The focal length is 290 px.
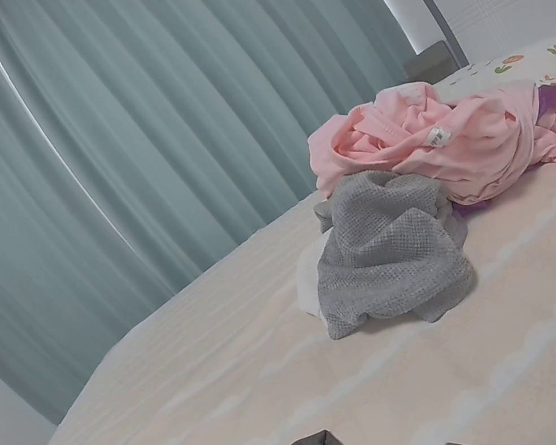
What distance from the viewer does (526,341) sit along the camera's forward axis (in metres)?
0.118

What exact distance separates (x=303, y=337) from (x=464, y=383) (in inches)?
6.56

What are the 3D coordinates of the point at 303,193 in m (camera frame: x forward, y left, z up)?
(1.436, -0.120, 0.140)

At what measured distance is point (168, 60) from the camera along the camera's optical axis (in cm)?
130.2

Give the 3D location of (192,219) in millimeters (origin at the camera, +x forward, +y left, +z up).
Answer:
(1419, 411, 22)

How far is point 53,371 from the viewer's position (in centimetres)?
156.1

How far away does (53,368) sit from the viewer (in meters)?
1.557

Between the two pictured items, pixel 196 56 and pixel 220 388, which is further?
pixel 196 56

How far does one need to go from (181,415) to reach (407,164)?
0.350 metres

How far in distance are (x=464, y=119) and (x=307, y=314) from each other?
239 mm

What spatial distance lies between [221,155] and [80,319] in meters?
1.242

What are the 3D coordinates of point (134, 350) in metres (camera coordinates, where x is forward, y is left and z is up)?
(0.783, 0.446, -0.360)

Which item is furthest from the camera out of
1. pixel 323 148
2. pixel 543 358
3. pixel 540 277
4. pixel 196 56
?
pixel 196 56

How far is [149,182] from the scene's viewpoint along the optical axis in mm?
1385

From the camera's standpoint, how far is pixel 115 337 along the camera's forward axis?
59.89 inches

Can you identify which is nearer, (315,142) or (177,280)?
(315,142)

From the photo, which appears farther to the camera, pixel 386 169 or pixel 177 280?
pixel 177 280

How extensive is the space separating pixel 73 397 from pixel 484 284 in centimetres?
245.7

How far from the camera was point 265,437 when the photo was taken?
0.176 meters

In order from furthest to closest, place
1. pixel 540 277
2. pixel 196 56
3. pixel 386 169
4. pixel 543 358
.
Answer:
pixel 196 56, pixel 386 169, pixel 540 277, pixel 543 358

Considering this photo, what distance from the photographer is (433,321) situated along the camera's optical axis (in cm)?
18.0

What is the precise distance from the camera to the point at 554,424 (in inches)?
2.84

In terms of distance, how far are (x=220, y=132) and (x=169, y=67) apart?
392 mm
